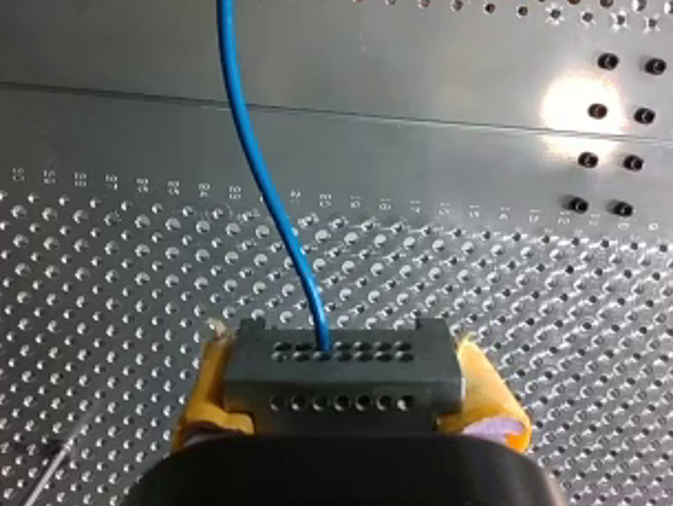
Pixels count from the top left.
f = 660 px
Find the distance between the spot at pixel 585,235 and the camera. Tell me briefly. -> About 0.449 metres from the camera.
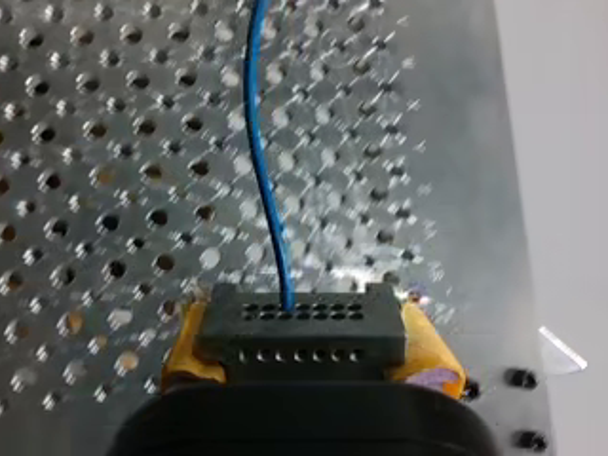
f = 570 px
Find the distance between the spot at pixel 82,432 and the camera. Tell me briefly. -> About 0.230 metres from the camera.
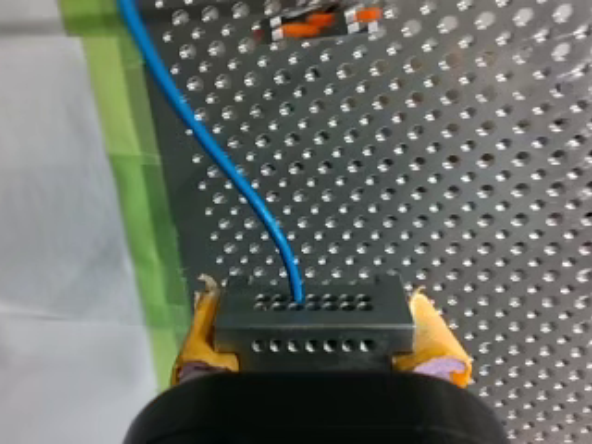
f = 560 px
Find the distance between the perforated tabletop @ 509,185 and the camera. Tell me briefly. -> About 0.343 metres from the camera.
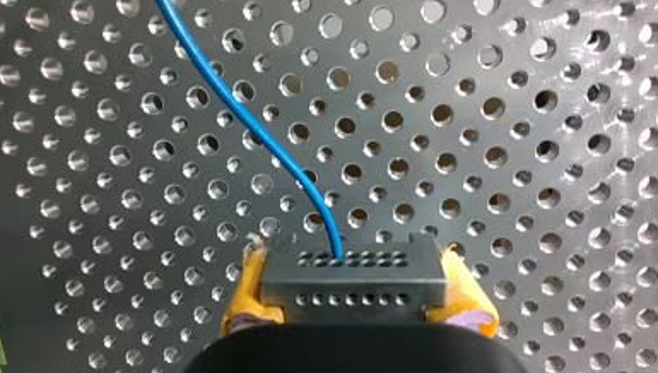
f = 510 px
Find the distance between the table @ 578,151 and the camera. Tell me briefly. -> About 0.208 metres from the camera.
